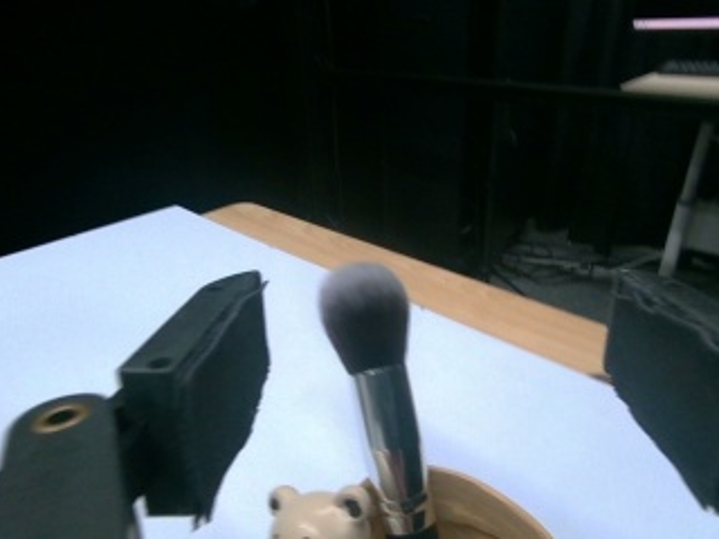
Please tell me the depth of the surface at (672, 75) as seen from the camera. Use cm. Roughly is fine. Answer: 108 cm from the camera.
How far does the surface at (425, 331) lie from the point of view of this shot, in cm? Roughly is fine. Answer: That's 37 cm.
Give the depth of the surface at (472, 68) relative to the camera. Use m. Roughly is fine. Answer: 1.44 m from the camera.
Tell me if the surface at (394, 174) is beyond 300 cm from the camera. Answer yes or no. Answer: No.
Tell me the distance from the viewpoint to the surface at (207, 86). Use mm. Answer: Approximately 1226 mm.
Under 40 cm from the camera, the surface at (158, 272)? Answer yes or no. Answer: No.
